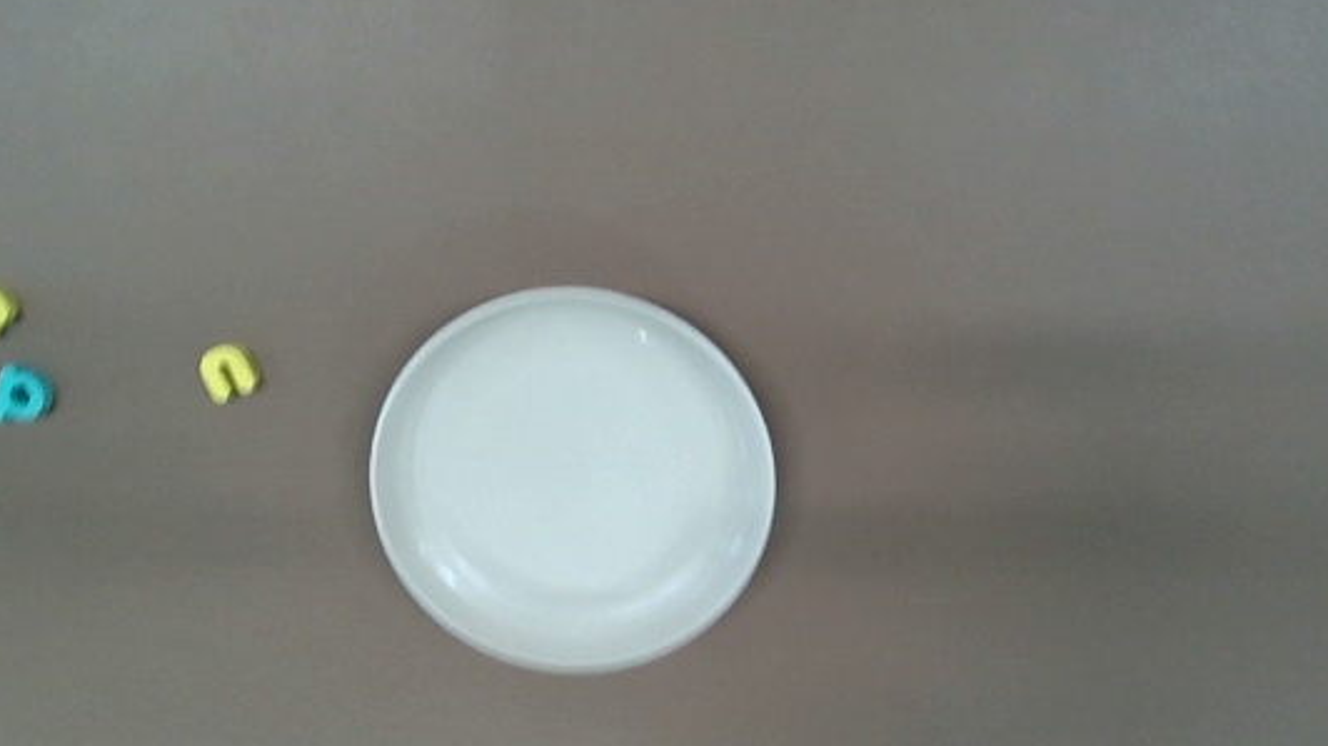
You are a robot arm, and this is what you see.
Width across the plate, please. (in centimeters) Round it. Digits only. 20
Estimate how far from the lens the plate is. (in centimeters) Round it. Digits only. 49
